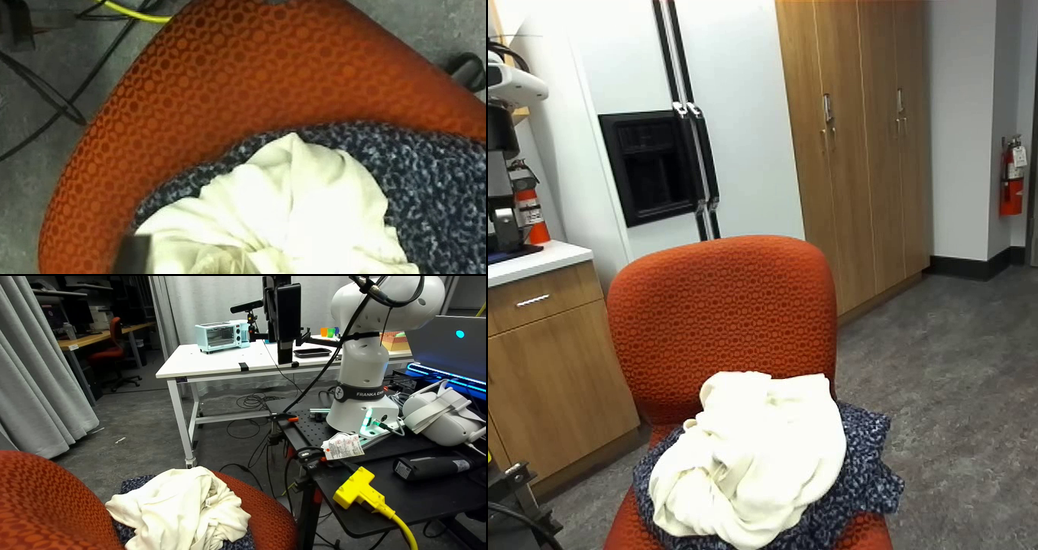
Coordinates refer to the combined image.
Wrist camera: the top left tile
please estimate depth for the orange chair @ (246, 57)
I need it in cm. Number only.
71.9
How much distance separates the camera from the spot at pixel (140, 42) in cm? Number only.
123.4
Estimate the distance that separates the orange chair @ (246, 57) and the spot at pixel (479, 79). I need it in cm. Number only.
56.3
what is distance of the spot at pixel (324, 212) to the camera
I need it in cm. Number only.
60.0
Looking at this photo, what's the depth of the spot at pixel (444, 63) in cm? Number only.
117.5
Estimate the distance between the camera and the spot at pixel (145, 78). I need it in cm. Number only.
76.2
Which one is farther, camera-wise: the spot at pixel (387, 169) or the spot at pixel (59, 155)?
spot at pixel (59, 155)
